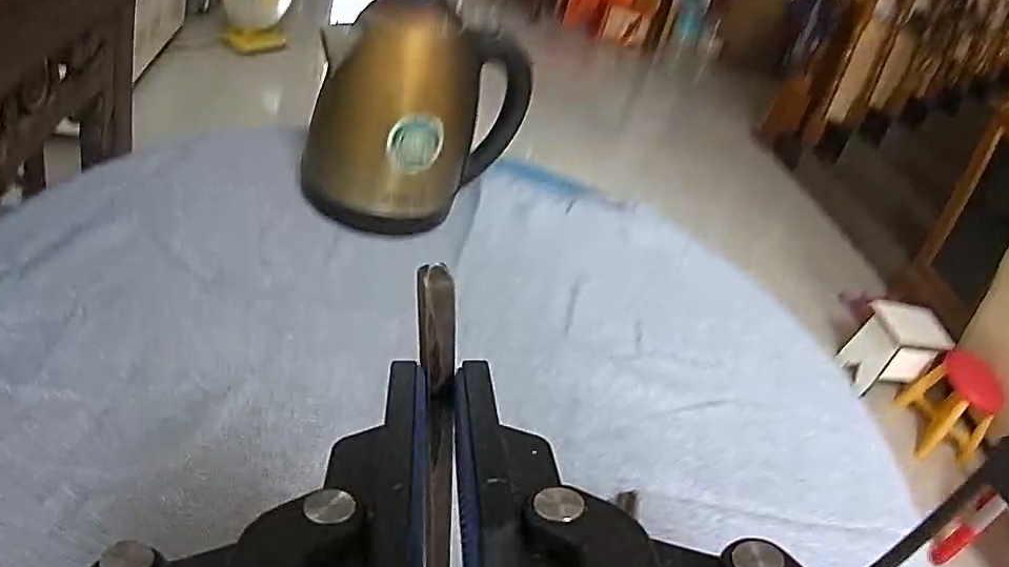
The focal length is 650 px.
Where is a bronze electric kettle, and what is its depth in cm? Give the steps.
Location: (385, 163)
Opposite edges: (326, 214), (461, 25)
Apparent size = sqrt((461 - 326)^2 + (214 - 25)^2) = 232 px
Actual size: about 21.9 cm
Depth = focal length * actual size / apparent size = 650 * 21.9 / 232 = 61.4 cm
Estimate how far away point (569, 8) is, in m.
4.034
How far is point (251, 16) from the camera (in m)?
2.452
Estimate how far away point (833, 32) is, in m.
2.637
